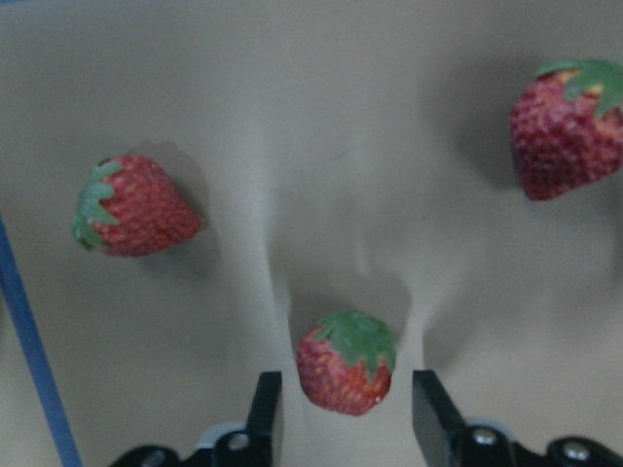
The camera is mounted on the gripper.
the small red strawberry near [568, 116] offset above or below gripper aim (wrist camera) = Up: 9.1 centimetres
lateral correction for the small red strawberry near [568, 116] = Right
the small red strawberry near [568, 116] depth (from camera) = 10.6 centimetres
